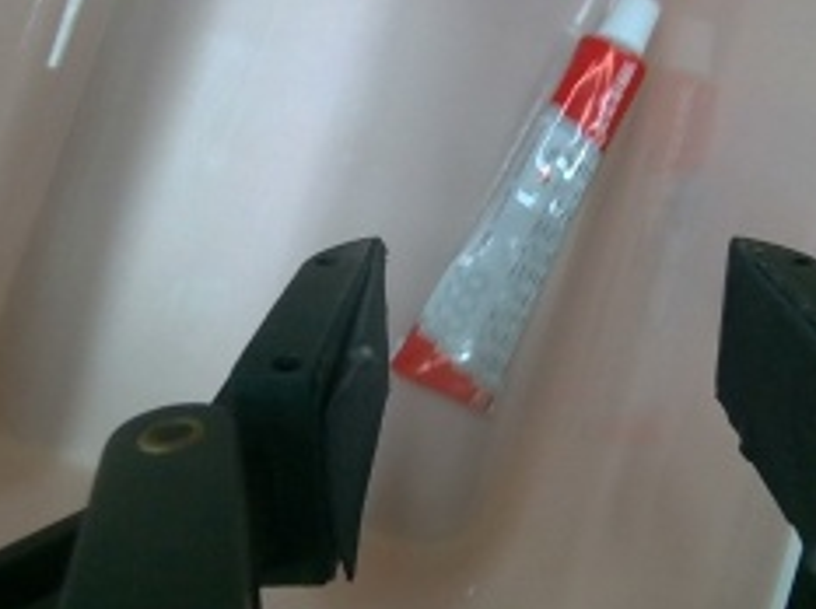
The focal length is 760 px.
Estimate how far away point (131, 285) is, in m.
0.204
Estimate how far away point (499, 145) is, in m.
0.226
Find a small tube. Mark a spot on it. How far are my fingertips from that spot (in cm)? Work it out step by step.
Where the fingertips would meet: pixel (552, 292), depth ≈ 11.2 cm
Small tube: pixel (453, 355), depth ≈ 21.7 cm
Ahead = object depth − fingertip depth = 21.7 − 11.2 = 10.5 cm
Right of the fingertips ≈ -1.8 cm
Down from the fingertips ≈ 2.4 cm
Straight-line distance = √(ahead² + right² + down²) = √(10.5² + (-1.8)² + 2.4²) = 10.9 cm
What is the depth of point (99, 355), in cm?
20.2
